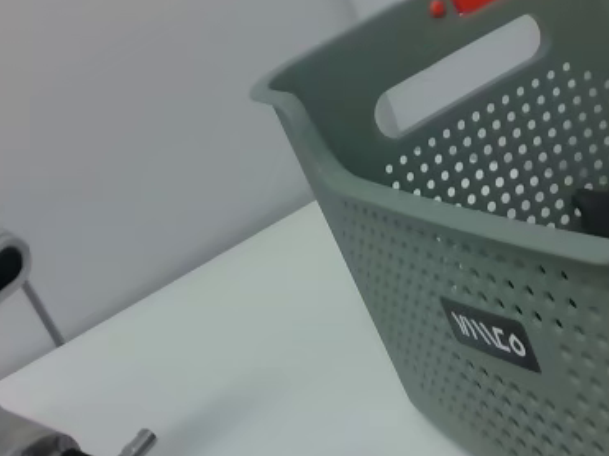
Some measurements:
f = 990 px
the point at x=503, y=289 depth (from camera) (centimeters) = 34.5
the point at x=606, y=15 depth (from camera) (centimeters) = 56.7
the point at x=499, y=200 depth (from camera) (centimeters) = 57.1
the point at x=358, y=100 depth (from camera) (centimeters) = 52.6
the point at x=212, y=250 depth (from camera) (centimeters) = 92.3
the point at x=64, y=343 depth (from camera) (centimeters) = 88.2
